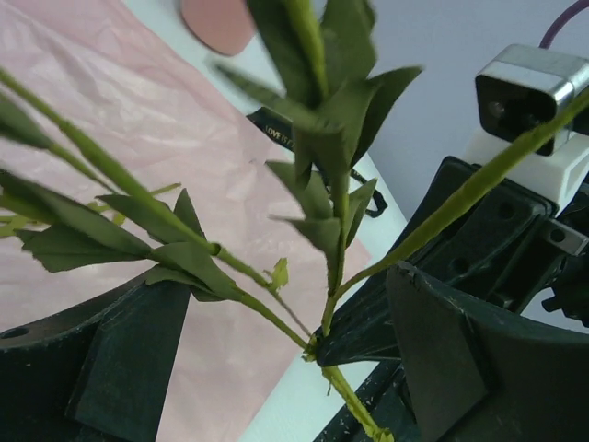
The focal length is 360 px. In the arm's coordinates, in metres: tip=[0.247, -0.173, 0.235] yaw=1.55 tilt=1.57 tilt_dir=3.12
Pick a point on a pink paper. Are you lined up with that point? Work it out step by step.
Pink paper: pixel (85, 54)
Going straight down, the gripper lands at: (111, 382)
Offset right in the picture ≈ -0.132 m
Offset up in the picture ≈ 0.289 m
Picture right, in the arm's axes = (cos(yaw), sin(yaw)) = (cos(1.55), sin(1.55)) = (0.021, 1.000)
Picture up, in the arm's axes = (-sin(yaw), cos(yaw)) = (-1.000, 0.021)
Move = offset right × picture right + offset up × picture up = -0.132 × (0.021, 1.000) + 0.289 × (-1.000, 0.021) = (-0.292, -0.126) m
Target = tip + move = (0.247, -0.173) + (-0.292, -0.126) = (-0.045, -0.299) m
Length of the move = √((-0.292)² + (-0.126)²) = 0.318 m
Lined up (within 0.02 m)? 0.318 ≥ 0.02, so no
